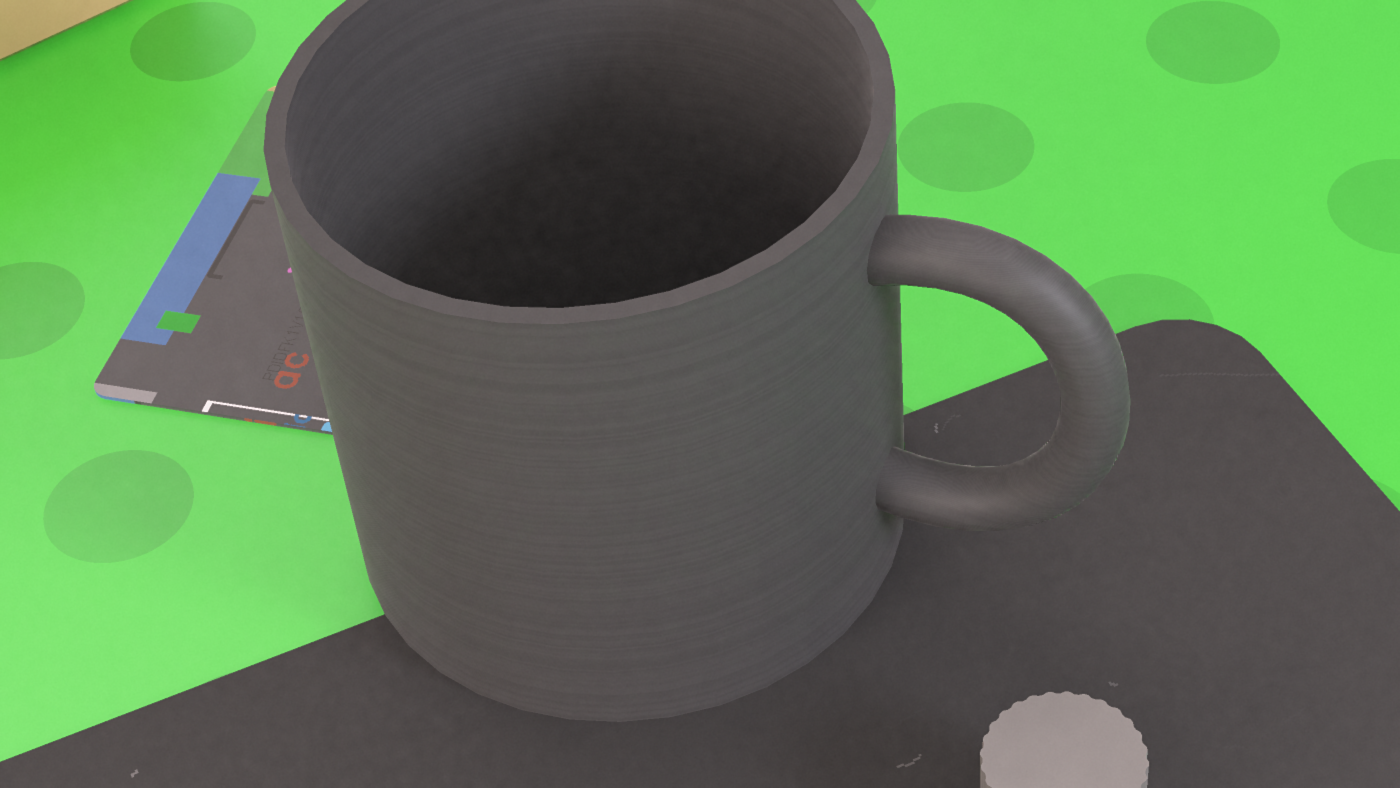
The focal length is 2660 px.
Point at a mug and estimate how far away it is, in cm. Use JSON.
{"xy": [660, 421], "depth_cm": 36.1}
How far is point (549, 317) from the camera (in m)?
0.347
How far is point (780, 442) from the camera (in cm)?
37.4
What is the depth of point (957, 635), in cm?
41.4
